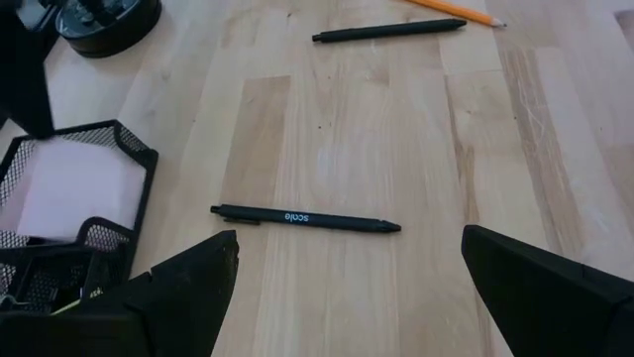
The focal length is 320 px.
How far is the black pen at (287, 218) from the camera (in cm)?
24.6
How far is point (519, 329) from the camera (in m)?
0.081
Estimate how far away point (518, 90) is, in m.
0.255
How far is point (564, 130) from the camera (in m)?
0.232
